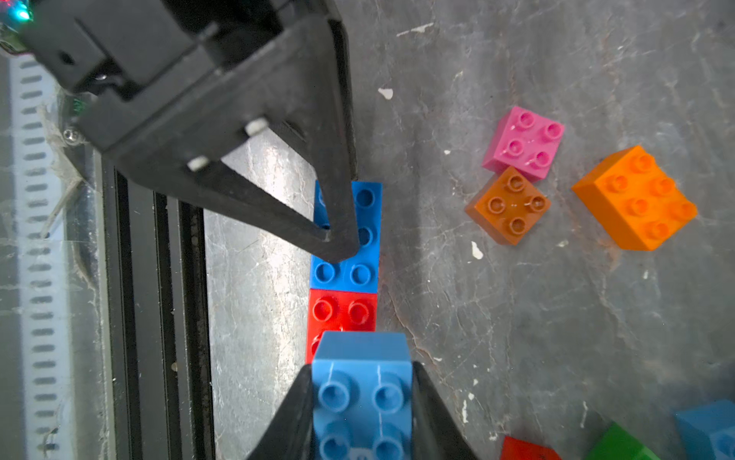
### Is the fingertip distance to the light-blue brick seen at [362, 383] shorter than 3.3 centimetres?
Yes.

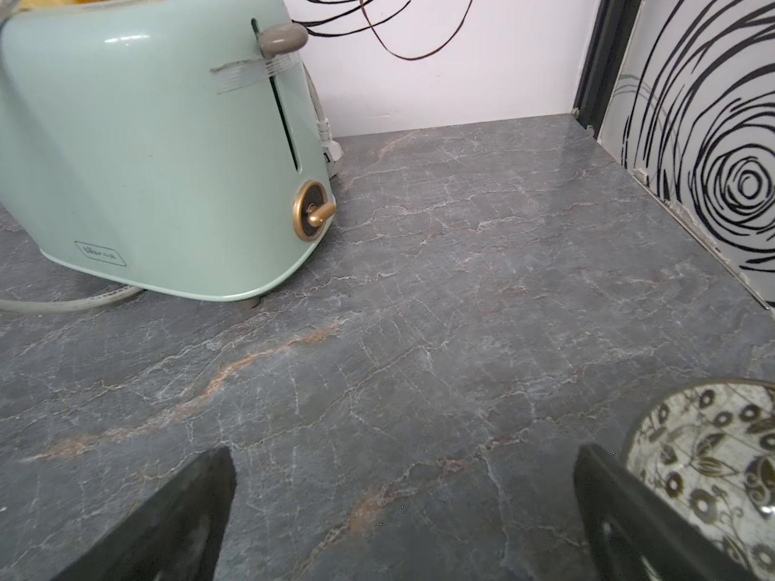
### Is the fingertip distance to the patterned plate seen at [766, 483] shorter than 40 centimetres?
Yes.

